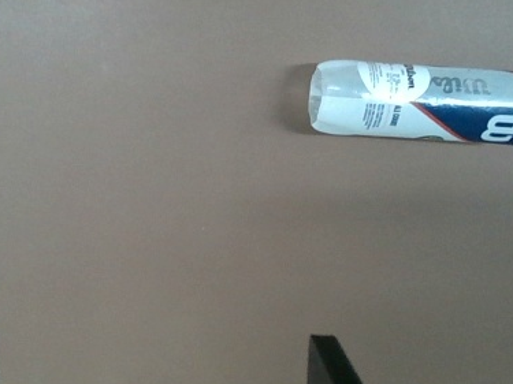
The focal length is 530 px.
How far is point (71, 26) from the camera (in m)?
0.572
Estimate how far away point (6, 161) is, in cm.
60.5
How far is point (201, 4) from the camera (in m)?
0.563
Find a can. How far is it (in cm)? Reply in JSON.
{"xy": [360, 97], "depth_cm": 50.6}
